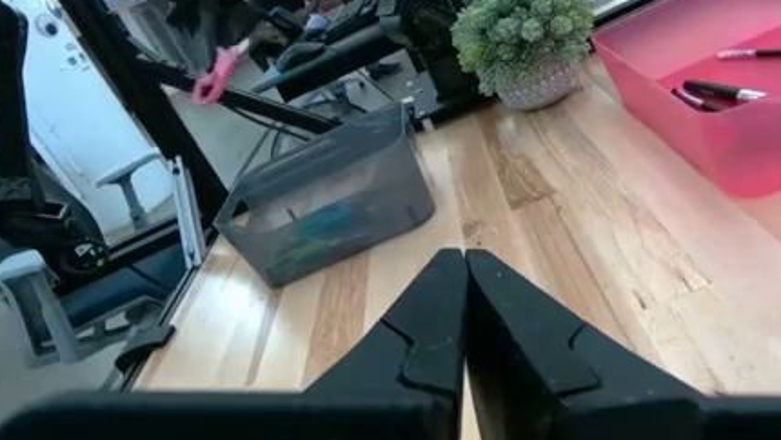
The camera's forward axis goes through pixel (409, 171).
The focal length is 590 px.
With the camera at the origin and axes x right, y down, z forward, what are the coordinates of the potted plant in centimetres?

(10.8, -14.2, 56.5)

